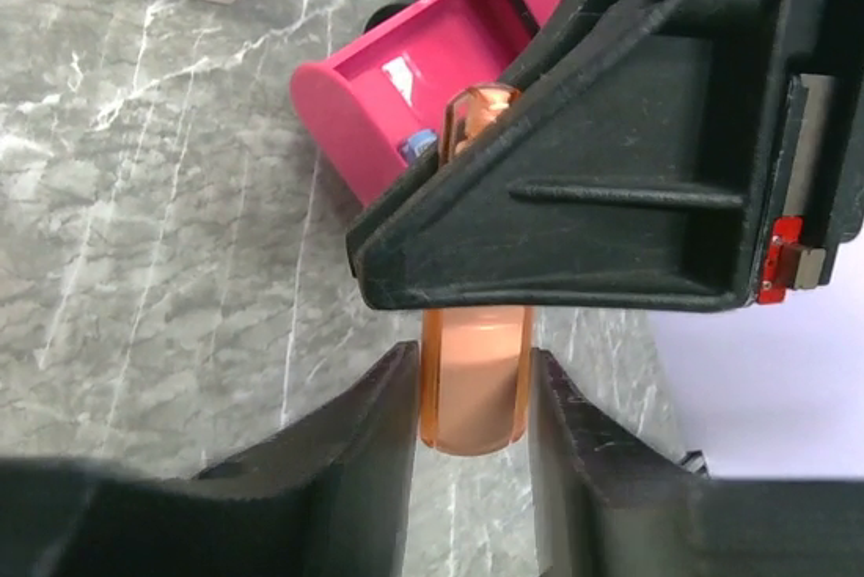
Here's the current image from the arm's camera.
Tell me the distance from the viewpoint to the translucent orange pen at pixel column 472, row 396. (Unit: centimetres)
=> 14.0cm
